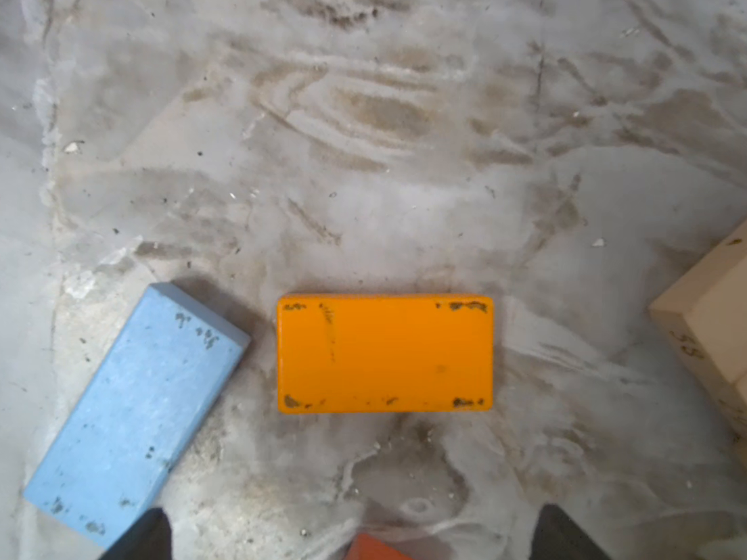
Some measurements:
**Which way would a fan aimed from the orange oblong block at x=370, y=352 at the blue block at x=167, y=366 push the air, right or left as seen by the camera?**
left

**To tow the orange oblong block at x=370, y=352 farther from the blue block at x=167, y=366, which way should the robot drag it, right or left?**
right

